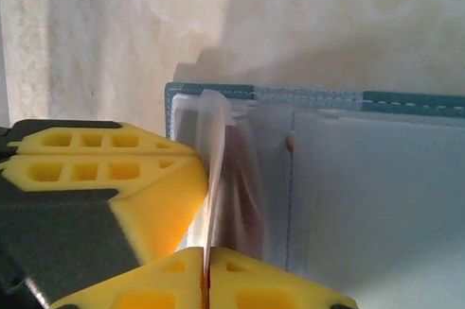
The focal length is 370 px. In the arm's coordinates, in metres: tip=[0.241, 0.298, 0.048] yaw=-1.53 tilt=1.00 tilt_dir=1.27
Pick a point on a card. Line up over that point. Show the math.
Card: pixel (218, 169)
Spot straight below the gripper: (298, 232)
Gap right in the picture ~ -0.024 m
Gap up in the picture ~ 0.016 m
Picture right, in the arm's axes = (cos(yaw), sin(yaw)) = (cos(-1.53), sin(-1.53)) = (0.041, -0.999)
Picture up, in the arm's axes = (-sin(yaw), cos(yaw)) = (0.999, 0.041)
Move = gap right * picture right + gap up * picture up = -0.024 * (0.041, -0.999) + 0.016 * (0.999, 0.041) = (0.015, 0.025) m
New position = tip + move = (0.241, 0.298) + (0.015, 0.025) = (0.256, 0.323) m
Length of the move = sqrt(0.015**2 + 0.025**2) = 0.029 m
Lined up before the move (within 0.02 m)? 0.029 >= 0.02, so no
